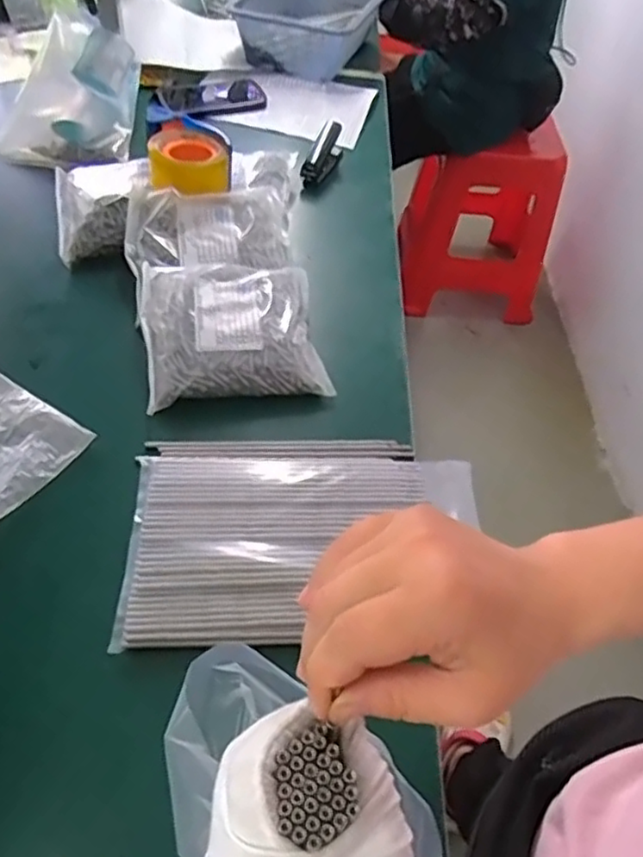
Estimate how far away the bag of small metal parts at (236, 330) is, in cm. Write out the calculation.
Endpoints: (148, 392), (335, 392)
Actual size: about 20.6 cm
Size in the image = 335 - 148 = 187 px
Focal length: about 670 px
Depth = focal length * actual size / size in the image = 670 * 20.6 / 187 = 73.8 cm
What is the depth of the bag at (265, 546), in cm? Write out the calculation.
Endpoints: (132, 523), (477, 527)
Actual size: about 31.7 cm
Size in the image = sqrt((477 - 132)^2 + (527 - 523)^2) = 345 px
Depth = focal length * actual size / size in the image = 670 * 31.7 / 345 = 61.6 cm
